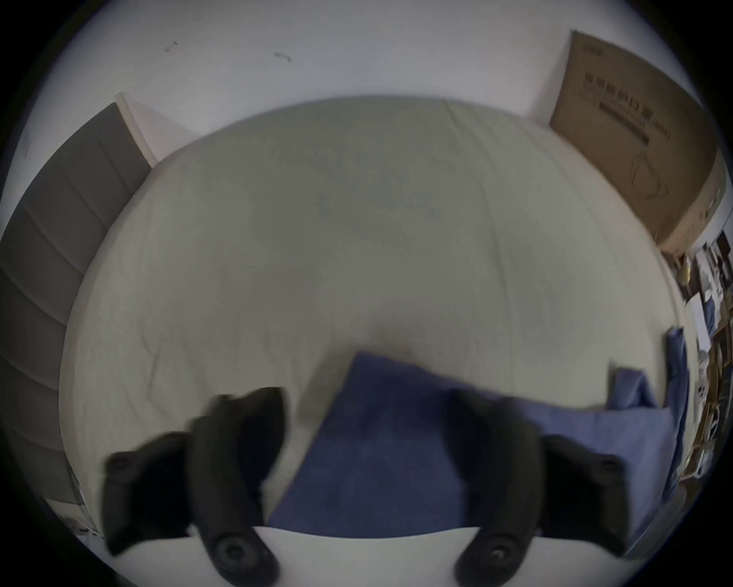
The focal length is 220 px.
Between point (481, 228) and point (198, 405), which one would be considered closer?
point (198, 405)

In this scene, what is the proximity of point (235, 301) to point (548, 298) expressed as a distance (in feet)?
0.821

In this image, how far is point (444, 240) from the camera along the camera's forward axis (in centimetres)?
16.7

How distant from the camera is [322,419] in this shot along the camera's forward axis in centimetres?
11.0

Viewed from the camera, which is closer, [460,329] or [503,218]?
[460,329]

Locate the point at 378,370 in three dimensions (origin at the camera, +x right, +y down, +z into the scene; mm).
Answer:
(7, 44, 123)

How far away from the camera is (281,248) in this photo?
6.70 inches

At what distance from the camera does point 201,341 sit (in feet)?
0.437

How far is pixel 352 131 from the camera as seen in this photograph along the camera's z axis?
286 mm

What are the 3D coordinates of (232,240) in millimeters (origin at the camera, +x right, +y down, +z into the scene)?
(-129, -52, 180)

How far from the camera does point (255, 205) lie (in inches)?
8.00

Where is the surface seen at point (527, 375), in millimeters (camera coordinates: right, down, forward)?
(107, 54, 113)

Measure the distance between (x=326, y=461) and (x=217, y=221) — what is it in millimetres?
249

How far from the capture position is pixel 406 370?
0.122 meters

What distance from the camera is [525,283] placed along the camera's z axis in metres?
0.145

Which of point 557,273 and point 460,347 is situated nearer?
point 460,347

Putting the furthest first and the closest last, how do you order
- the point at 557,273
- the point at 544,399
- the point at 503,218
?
the point at 503,218 → the point at 557,273 → the point at 544,399

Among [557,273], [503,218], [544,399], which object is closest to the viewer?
[544,399]

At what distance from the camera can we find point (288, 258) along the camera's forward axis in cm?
16.4

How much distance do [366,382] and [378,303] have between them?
5.2 cm

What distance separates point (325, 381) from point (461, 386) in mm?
81

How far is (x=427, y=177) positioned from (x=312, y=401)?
23.6 cm

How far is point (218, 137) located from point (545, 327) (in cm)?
74.5
